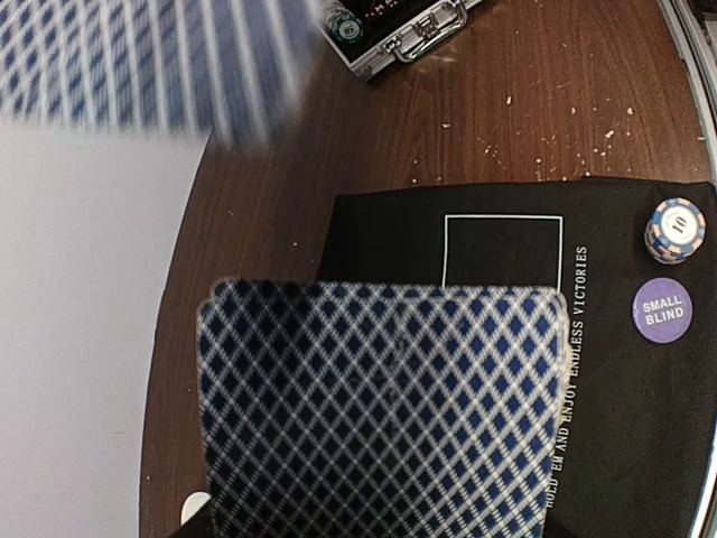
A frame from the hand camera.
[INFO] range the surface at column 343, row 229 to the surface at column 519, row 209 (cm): 17.0
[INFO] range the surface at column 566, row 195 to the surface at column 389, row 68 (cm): 27.7
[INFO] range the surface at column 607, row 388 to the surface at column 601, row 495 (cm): 7.9
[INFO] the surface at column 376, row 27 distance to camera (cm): 41.9
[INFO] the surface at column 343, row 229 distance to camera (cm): 36.9
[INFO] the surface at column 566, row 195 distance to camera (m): 0.263
